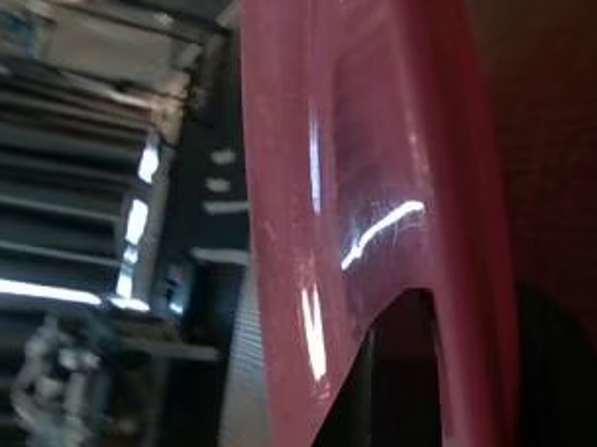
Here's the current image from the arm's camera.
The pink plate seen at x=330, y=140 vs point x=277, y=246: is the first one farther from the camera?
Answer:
no
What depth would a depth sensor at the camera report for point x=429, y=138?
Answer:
72 mm
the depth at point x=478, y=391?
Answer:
71 mm
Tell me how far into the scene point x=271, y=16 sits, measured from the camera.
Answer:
205 mm
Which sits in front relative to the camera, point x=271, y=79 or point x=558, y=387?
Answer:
point x=558, y=387
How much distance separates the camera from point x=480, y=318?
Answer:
73 mm
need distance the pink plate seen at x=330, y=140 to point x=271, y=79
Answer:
37 mm
